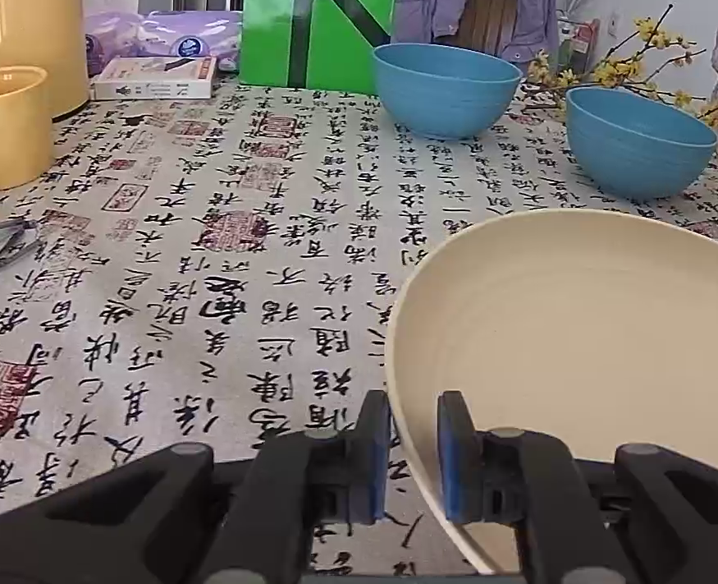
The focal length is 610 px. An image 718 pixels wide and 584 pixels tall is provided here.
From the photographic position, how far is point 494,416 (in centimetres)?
18.5

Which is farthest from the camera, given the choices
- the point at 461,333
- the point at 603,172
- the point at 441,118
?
the point at 441,118

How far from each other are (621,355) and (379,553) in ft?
0.377

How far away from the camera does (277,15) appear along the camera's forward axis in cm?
61.9

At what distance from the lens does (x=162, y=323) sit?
30.7 cm

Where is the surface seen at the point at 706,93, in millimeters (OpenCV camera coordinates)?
(863, -492, 1297)

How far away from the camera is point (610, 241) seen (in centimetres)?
22.9

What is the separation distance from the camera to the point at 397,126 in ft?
1.915

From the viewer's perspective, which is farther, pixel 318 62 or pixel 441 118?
pixel 318 62

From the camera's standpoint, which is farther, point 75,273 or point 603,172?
point 603,172

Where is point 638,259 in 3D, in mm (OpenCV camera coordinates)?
(112, -12, 229)

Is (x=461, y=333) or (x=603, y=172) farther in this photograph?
(x=603, y=172)

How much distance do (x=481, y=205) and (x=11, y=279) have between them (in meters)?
0.332

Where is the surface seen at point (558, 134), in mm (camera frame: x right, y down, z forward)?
(212, -168, 616)

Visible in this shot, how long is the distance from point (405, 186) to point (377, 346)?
0.193 meters

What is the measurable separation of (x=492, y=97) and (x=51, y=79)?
41.7cm

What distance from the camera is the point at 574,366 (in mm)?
205

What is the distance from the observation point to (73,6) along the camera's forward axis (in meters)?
0.501

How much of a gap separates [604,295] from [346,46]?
50.4cm

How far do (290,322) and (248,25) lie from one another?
1.455ft

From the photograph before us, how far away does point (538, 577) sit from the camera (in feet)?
0.204

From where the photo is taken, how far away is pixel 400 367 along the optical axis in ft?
0.529

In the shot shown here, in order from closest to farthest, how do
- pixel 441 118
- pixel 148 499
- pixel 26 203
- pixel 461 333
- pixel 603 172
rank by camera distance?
pixel 148 499 → pixel 461 333 → pixel 26 203 → pixel 603 172 → pixel 441 118
